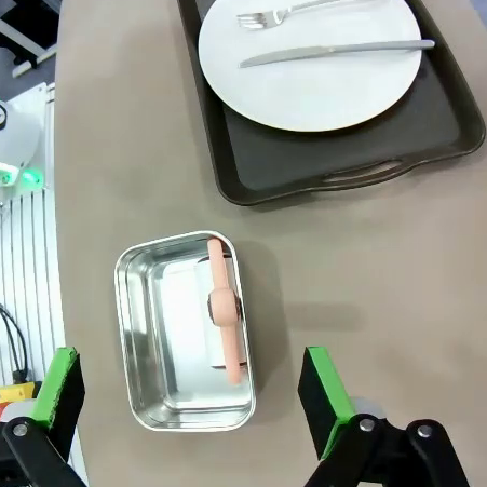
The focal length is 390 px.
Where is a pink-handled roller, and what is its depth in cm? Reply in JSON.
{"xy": [222, 297], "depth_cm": 33.0}
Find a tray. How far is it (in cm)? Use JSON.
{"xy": [264, 164], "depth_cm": 36.3}
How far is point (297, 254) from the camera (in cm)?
35.7
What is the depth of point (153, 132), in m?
0.398
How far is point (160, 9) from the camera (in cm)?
39.8
